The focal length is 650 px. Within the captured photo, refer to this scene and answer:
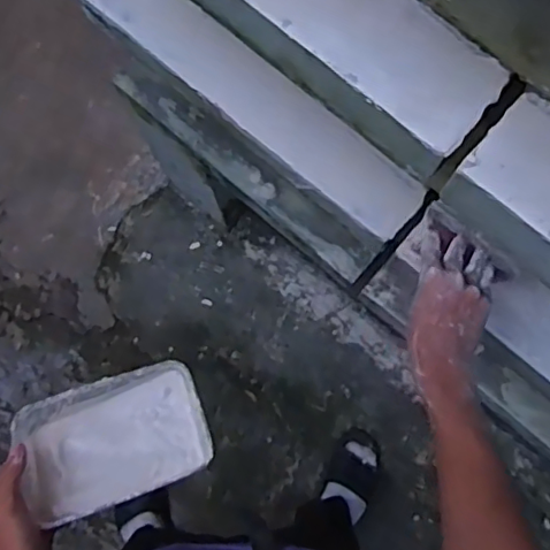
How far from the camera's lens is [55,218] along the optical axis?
5.312 ft

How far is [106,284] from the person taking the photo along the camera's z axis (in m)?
1.573

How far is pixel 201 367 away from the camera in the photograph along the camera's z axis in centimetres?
150.6

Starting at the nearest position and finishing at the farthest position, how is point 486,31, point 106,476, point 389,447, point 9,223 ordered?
point 486,31, point 106,476, point 389,447, point 9,223

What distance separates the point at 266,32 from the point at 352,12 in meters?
0.076

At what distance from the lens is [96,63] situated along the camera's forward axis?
173.1cm

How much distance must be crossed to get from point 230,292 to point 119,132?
514mm

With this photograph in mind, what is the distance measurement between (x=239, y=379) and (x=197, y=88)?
2.762 feet

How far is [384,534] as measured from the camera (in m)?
1.399

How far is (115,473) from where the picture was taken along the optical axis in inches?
24.42

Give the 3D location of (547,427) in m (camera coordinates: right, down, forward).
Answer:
(0.408, 0.228, 0.986)

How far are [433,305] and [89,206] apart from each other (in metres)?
1.188

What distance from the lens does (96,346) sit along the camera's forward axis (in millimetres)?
1546

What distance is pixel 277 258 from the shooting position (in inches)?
60.25

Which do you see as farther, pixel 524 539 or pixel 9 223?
pixel 9 223

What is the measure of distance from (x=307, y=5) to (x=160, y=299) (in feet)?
3.629

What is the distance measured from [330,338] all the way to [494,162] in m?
1.043

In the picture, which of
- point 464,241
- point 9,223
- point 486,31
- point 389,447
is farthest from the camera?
point 9,223

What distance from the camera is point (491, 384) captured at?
100.7 centimetres

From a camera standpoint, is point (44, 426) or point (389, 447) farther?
point (389, 447)

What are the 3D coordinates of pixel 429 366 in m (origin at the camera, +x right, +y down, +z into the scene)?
(0.146, 0.086, 0.618)

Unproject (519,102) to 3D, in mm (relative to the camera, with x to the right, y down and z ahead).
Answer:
(188, -133, 500)

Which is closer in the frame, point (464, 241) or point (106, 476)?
point (106, 476)
